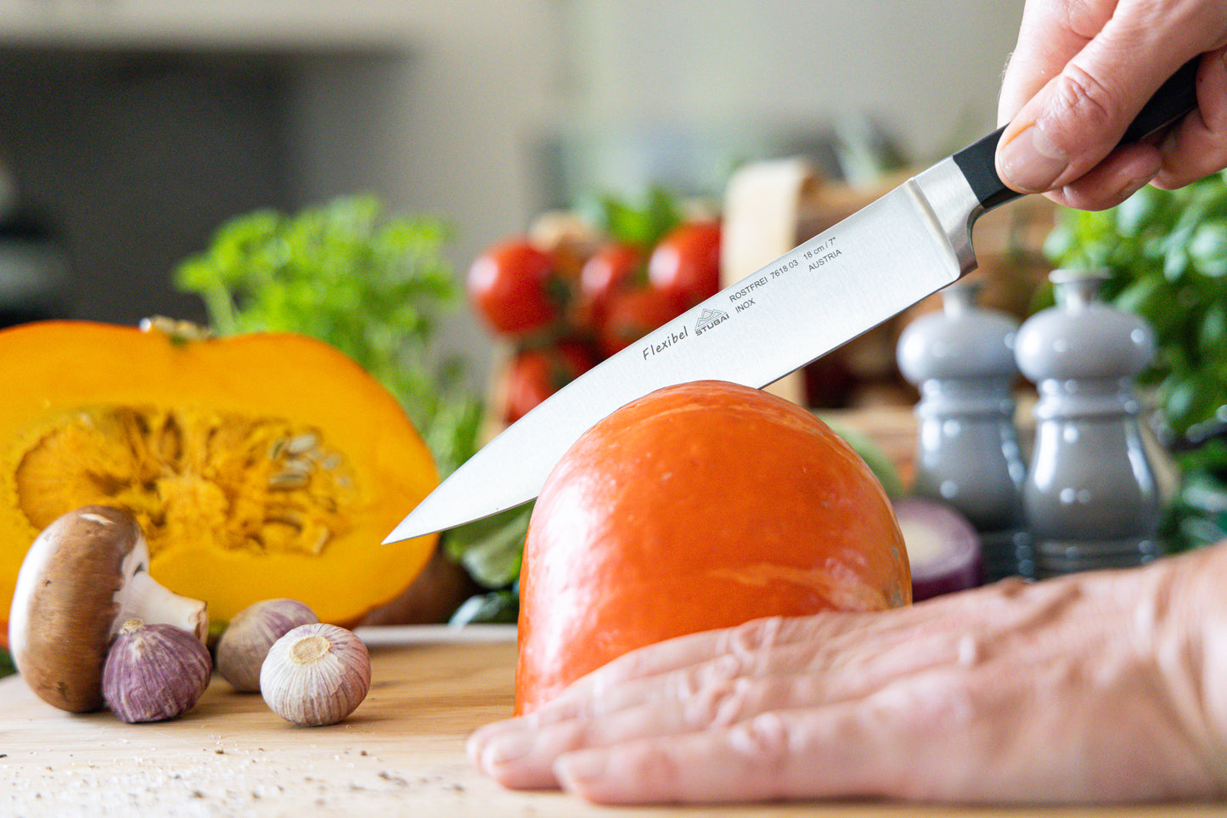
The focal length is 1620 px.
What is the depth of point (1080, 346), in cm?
58.2
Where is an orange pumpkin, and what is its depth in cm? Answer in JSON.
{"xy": [696, 532], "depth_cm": 44.0}
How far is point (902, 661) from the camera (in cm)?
41.4
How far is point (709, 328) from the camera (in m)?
0.549
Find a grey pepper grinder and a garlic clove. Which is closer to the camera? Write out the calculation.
Grey pepper grinder: at (1089, 432), depth ~ 59.7 cm
Garlic clove: at (154, 672), depth ~ 50.3 cm
Depths: 50.3 < 59.7
Closer: garlic clove
